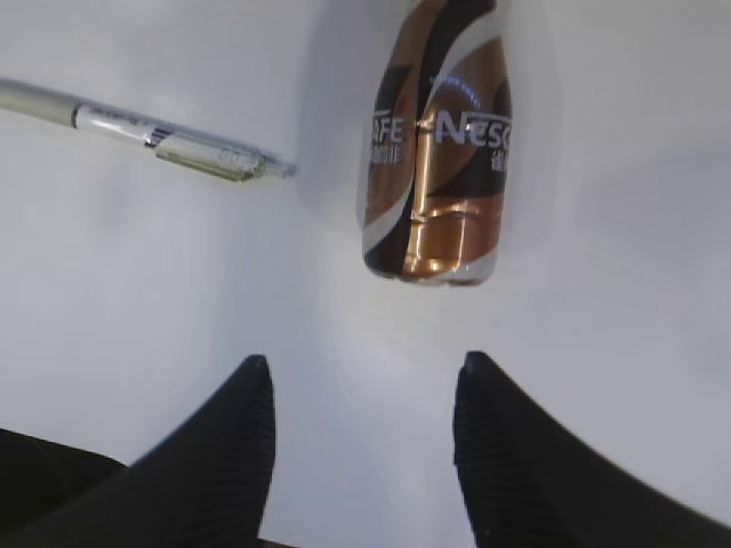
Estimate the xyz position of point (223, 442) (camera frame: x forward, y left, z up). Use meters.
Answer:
(0.083, 0.021, -0.028)

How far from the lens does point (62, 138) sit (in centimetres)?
26.3

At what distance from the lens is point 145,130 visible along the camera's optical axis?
25.5 cm

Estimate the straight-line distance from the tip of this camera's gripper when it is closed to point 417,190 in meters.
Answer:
0.109

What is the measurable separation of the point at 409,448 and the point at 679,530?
24.6 centimetres

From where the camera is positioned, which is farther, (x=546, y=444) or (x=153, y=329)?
(x=153, y=329)

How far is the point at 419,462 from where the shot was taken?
0.298 metres

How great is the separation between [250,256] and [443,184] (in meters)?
0.109

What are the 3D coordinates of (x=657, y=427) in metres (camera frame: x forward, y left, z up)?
(0.298, -0.153, -0.093)

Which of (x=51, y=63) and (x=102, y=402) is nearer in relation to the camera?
(x=51, y=63)

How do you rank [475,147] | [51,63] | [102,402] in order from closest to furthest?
[475,147] → [51,63] → [102,402]

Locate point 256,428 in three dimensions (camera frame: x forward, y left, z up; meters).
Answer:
(0.100, 0.020, -0.031)

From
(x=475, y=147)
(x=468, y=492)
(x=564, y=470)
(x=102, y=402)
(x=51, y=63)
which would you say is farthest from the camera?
(x=102, y=402)

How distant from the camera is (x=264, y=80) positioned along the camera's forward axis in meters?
0.261

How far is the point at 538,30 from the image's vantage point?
0.262 meters

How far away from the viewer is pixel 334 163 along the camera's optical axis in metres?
0.269

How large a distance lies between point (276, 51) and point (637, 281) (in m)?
0.209

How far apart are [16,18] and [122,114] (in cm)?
6.2

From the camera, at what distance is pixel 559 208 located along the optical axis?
276 mm

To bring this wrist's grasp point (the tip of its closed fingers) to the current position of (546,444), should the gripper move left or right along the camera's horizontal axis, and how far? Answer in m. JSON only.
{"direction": "right", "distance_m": 0.027}

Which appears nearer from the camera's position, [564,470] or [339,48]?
[564,470]

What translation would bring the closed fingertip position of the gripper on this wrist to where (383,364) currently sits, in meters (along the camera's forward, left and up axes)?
(0.166, -0.009, -0.032)

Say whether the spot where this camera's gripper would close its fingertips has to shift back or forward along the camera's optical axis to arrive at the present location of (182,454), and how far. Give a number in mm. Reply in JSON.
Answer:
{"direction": "back", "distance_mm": 41}

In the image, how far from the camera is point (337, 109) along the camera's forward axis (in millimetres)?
264

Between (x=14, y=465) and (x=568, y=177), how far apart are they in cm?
31.7

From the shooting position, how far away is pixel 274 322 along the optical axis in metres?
0.281

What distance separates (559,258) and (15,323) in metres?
0.270
